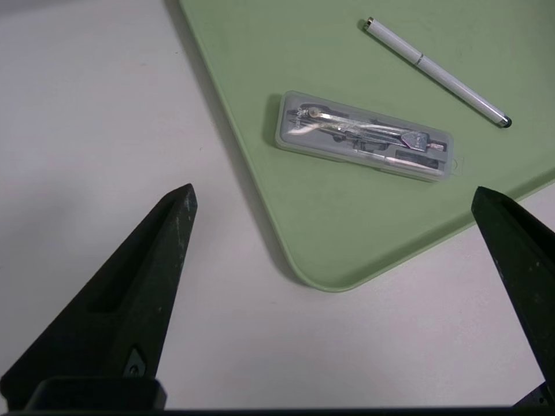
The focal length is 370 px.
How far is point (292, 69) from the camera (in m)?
0.248
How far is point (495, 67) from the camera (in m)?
0.299
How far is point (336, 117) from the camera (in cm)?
24.1
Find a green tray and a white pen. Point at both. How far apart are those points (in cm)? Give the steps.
Green tray: at (548, 56), depth ~ 31.7 cm
White pen: at (376, 29), depth ~ 26.1 cm
Offset across the image ~ 15.9 cm
Depth offset = 31.7 - 26.1 = 5.6 cm
Total distance = sqrt(offset across the image**2 + depth offset**2) = sqrt(15.9**2 + 5.6**2) = 16.9 cm
